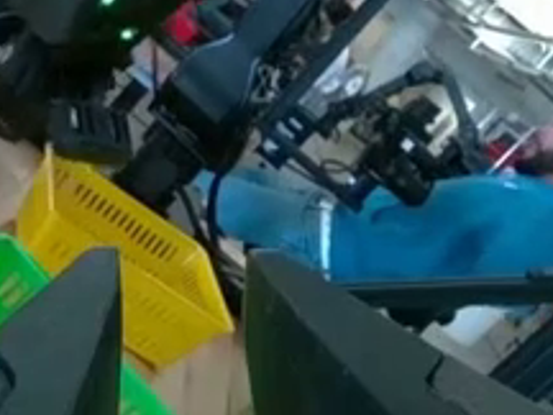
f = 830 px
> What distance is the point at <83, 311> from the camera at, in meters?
0.083
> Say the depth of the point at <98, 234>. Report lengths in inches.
24.3
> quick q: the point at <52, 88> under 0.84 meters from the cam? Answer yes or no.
yes
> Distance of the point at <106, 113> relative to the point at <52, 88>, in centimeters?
4.3
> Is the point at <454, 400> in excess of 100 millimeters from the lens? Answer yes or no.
no
